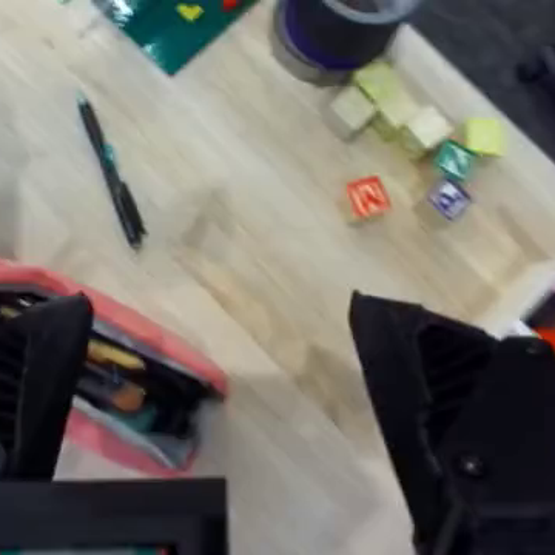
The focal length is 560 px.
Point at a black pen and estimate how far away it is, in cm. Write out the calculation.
Pixel: (110, 170)
Endpoints: (84, 97), (139, 244)
Span in the image = √((139 − 84)² + (244 − 97)²) = 157 px
True span ≈ 13.5 cm
Distance = focal length × true span ÷ span in the image = 560 × 13.5 ÷ 157 = 48.2 cm
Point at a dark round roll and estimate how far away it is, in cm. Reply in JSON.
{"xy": [336, 31], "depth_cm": 43.4}
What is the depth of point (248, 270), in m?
0.474
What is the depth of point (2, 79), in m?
0.482
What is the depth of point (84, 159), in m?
0.477
